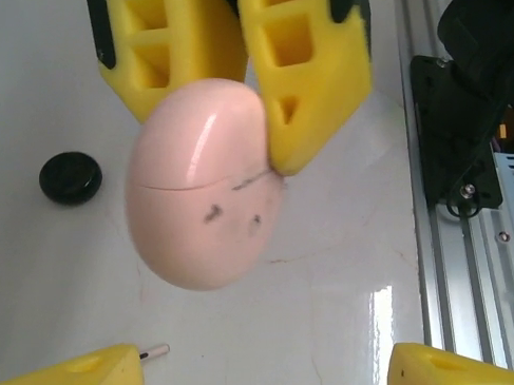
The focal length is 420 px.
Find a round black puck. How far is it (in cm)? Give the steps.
Position in the image: (70, 179)
Opposite edges: (39, 178), (101, 178)
Apparent size = 101 − 39 = 62 px
Actual size ≈ 4.9 cm
Distance = focal length × actual size ÷ apparent size = 420 × 4.9 ÷ 62 = 33.2 cm
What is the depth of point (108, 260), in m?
0.326
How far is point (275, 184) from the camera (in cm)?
10.5
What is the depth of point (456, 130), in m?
0.394
